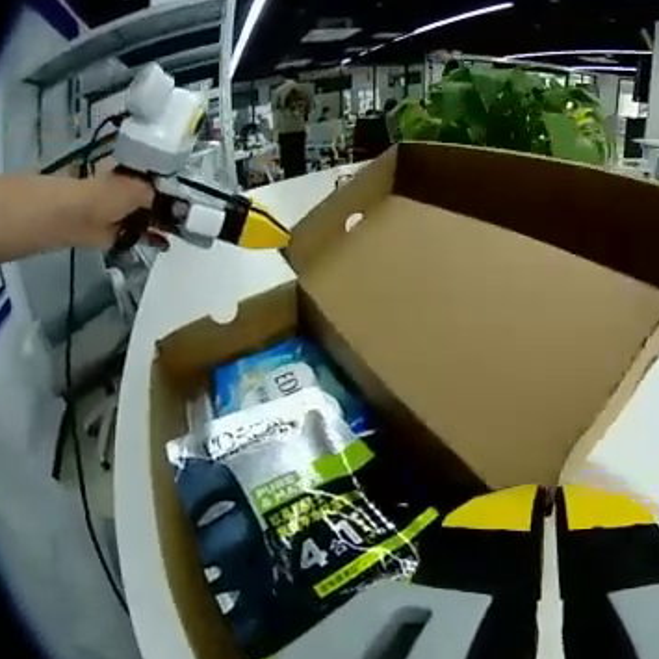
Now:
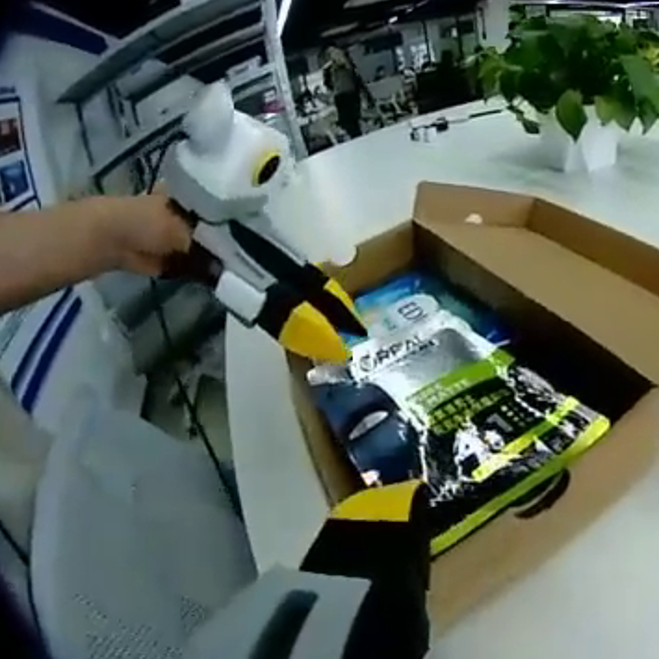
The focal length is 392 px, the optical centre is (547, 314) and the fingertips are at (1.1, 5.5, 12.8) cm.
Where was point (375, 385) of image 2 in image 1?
[229, 468]
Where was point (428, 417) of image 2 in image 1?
[273, 515]
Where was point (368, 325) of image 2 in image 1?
[241, 394]
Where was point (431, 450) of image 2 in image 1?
[274, 554]
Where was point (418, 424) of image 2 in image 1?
[263, 521]
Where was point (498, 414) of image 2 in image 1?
[347, 521]
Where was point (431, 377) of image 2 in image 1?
[285, 467]
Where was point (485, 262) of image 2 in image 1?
[355, 338]
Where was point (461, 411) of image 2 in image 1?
[309, 512]
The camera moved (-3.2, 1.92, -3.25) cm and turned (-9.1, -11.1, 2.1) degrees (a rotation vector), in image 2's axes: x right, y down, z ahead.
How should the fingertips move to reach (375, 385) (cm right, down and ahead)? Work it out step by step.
In image 1: (229, 468)
Lens distortion: too large to triangulate
Depth by eye: about 22.2 cm
Right of the camera: about -10.6 cm
Down from the camera: about 4.3 cm
Offset = (right, down, depth) - fingertips = (-10.6, 4.3, 22.2) - (1.1, 5.5, 12.8) = (-11.7, -1.2, 9.4) cm
Is that point where the fingertips would close? no
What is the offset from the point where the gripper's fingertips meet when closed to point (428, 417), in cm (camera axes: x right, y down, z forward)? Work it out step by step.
In image 1: (273, 515)
Lens distortion: too large to triangulate
Depth by eye: about 20.3 cm
Right of the camera: about -6.5 cm
Down from the camera: about 5.6 cm
Offset = (right, down, depth) - fingertips = (-6.5, 5.6, 20.3) - (1.1, 5.5, 12.8) = (-7.6, 0.1, 7.5) cm
Is that point where the fingertips would close? no
